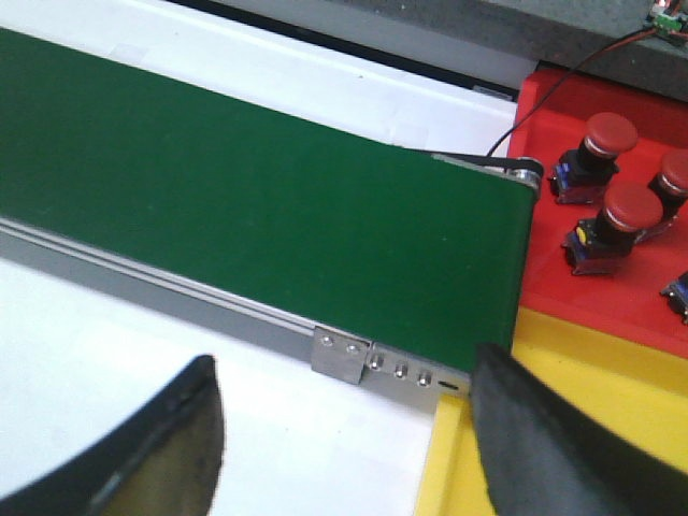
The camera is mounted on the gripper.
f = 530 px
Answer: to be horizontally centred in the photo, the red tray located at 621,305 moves left.
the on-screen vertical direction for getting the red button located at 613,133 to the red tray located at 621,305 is down
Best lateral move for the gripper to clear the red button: left.
